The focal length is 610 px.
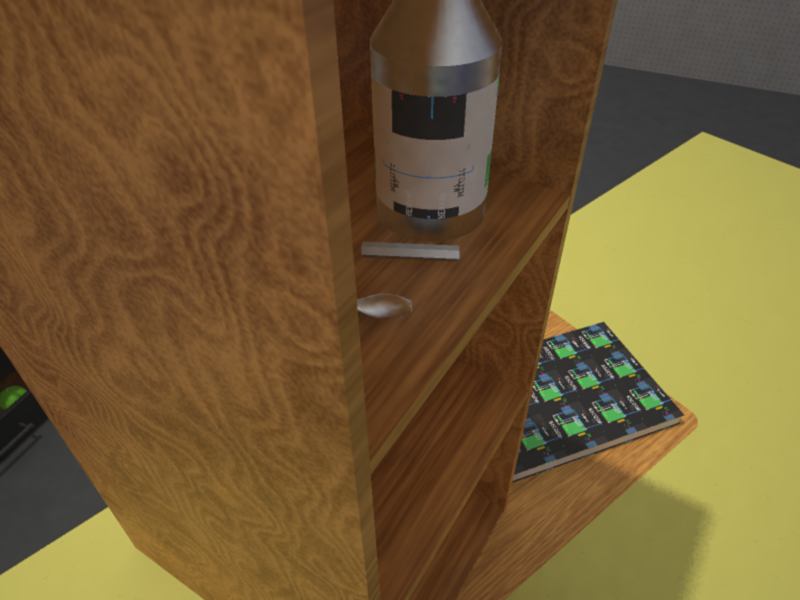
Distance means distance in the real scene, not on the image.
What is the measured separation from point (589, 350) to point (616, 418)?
0.104m

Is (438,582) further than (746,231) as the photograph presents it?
No

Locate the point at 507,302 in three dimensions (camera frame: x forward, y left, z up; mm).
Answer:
(447, -78, -2)

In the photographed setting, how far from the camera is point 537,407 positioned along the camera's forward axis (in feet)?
2.308

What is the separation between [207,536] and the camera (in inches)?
16.10

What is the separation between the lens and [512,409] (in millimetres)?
481

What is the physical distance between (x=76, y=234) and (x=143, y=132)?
0.086 m

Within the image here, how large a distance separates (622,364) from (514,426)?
28.1 cm

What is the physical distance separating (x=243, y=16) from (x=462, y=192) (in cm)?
20.3

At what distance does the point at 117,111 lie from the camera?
167 mm

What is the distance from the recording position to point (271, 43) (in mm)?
123

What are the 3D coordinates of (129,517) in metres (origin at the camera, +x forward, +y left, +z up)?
(0.524, 0.231, -0.186)

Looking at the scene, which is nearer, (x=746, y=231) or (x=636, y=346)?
(x=636, y=346)

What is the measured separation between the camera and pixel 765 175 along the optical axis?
3.580ft

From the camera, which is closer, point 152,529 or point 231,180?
point 231,180

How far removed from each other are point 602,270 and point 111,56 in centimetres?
83.9

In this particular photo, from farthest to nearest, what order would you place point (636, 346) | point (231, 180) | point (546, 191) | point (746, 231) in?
point (746, 231) > point (636, 346) > point (546, 191) > point (231, 180)

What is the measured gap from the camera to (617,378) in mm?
734

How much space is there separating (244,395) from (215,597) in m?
0.380

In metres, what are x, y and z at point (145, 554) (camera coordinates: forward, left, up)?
(0.596, 0.248, -0.248)

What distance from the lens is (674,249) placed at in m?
0.940

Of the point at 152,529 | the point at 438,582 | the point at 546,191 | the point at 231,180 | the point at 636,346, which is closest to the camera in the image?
the point at 231,180

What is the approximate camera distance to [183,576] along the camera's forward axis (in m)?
0.554
